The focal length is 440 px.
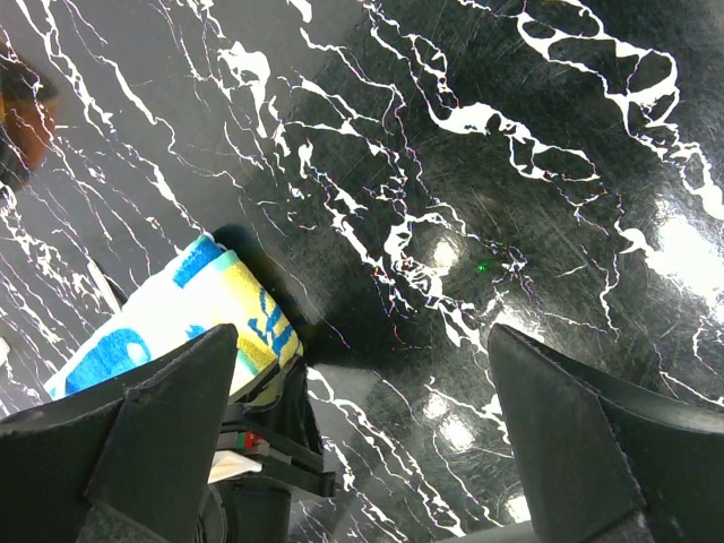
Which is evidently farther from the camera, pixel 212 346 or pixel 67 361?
pixel 67 361

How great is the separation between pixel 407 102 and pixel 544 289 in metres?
0.12

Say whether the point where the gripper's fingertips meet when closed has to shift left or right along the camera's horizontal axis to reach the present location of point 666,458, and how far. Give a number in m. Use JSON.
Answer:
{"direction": "right", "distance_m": 0.044}

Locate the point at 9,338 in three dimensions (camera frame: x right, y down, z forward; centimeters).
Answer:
(-47.4, 8.3, 58.2)

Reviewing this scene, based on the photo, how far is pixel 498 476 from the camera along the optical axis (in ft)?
0.99

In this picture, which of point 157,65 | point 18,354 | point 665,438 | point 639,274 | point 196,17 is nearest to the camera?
point 665,438

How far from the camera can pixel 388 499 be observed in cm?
36.3

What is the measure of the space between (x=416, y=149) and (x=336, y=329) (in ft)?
0.46

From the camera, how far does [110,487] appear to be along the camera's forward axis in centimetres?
7.6

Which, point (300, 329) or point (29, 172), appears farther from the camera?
point (29, 172)

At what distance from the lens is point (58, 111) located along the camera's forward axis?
36.4 centimetres

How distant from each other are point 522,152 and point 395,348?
5.87 inches

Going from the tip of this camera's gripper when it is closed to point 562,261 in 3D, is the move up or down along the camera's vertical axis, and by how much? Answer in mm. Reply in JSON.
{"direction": "up", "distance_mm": 27}

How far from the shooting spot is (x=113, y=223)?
387 mm

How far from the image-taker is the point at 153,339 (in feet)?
1.31

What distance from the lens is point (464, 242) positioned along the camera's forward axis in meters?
0.25

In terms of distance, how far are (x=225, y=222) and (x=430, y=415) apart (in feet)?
0.67

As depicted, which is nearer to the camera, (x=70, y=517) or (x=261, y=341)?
(x=70, y=517)

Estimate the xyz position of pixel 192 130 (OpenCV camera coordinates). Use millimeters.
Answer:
(-121, -102, 308)

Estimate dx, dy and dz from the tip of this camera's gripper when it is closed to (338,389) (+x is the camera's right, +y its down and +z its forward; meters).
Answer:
(-0.019, 0.067, 0.190)

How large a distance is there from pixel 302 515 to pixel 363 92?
386 millimetres

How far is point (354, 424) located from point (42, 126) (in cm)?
37.0

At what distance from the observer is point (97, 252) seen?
1.362ft

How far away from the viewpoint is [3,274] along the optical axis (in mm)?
519

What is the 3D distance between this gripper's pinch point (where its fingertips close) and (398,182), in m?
0.13

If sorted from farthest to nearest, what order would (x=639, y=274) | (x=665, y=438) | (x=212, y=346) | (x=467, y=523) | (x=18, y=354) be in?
(x=18, y=354) → (x=467, y=523) → (x=639, y=274) → (x=212, y=346) → (x=665, y=438)

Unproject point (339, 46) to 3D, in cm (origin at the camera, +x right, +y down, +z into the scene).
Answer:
(-1.4, -12.5, 23.9)
